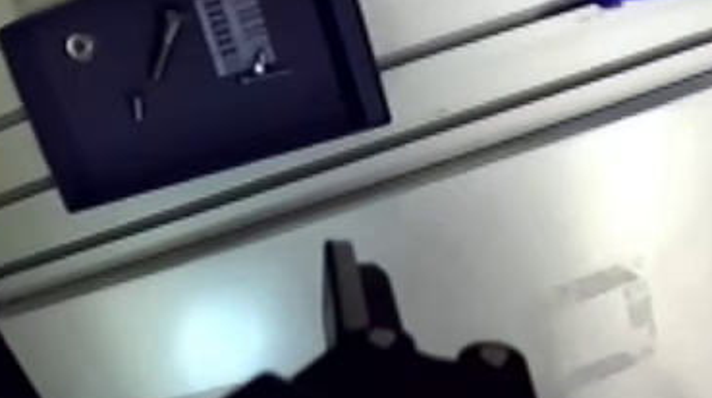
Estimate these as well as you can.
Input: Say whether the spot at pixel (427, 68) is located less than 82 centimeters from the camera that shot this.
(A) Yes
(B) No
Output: A
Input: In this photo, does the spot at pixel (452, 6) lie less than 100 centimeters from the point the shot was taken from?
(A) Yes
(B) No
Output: A
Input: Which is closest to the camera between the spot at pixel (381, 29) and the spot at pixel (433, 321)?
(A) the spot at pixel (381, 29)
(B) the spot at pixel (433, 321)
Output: A
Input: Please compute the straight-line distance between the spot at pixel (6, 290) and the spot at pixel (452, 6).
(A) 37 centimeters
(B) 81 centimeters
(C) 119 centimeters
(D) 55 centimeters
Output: A
